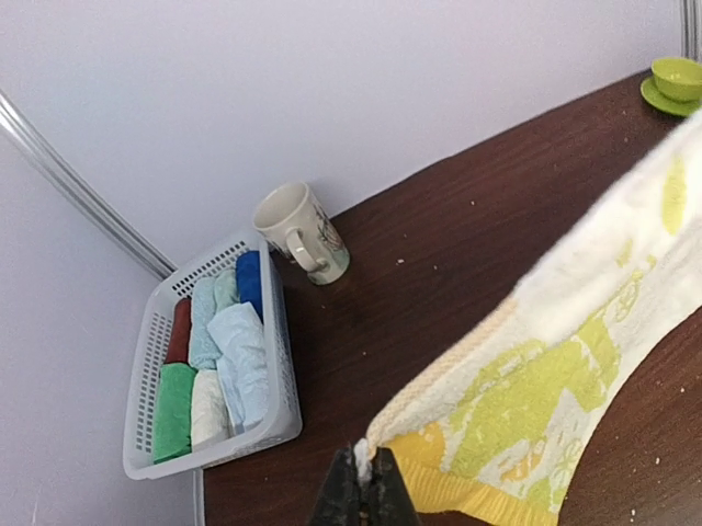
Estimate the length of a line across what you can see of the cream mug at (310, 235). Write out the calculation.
Physical size ≈ 15.7 cm
Edge pixels: (269, 194), (345, 270)
Apparent size = √((345 − 269)² + (270 − 194)²) = 107 px
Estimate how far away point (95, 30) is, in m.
0.35
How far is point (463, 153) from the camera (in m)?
0.60
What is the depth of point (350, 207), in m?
0.65
